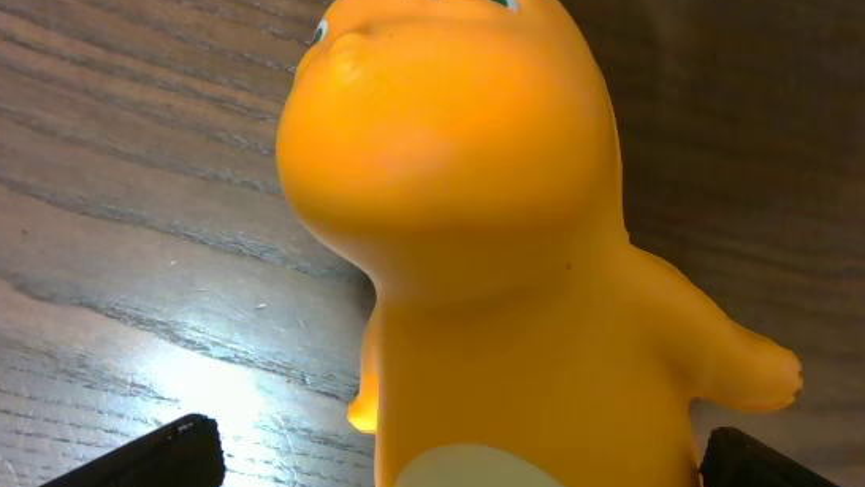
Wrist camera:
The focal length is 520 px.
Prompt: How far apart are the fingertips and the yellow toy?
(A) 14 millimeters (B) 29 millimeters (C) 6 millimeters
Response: B

